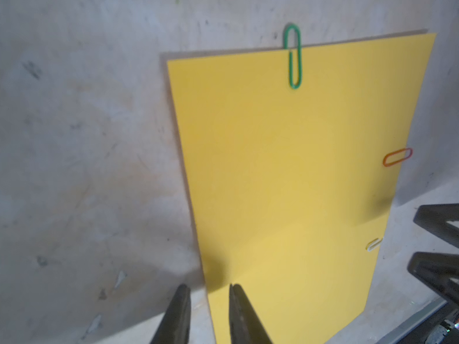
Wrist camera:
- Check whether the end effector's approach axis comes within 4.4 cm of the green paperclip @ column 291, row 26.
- no
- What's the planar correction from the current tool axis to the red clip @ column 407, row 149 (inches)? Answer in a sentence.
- To line the gripper up with the red clip @ column 407, row 149 in its own frame, it should move 5.2 in right and 1.9 in up.
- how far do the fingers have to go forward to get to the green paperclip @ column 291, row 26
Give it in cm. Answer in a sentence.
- Along the gripper's pointing direction, the green paperclip @ column 291, row 26 lies ahead of the fingertips by 2.7 cm.
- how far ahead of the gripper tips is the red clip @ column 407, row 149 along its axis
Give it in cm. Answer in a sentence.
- Ignoring sideways offset, the red clip @ column 407, row 149 is ahead of the fingertips along the gripper's pointing direction by 5.9 cm.
